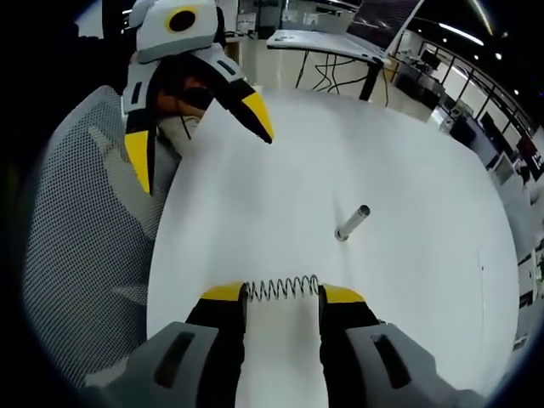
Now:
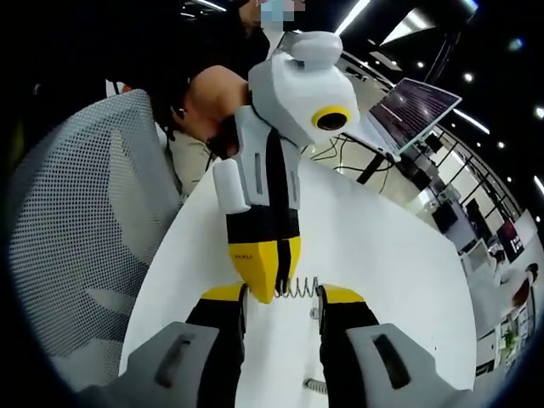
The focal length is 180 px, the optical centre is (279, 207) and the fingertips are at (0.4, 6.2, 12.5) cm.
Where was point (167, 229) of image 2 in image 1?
[165, 198]
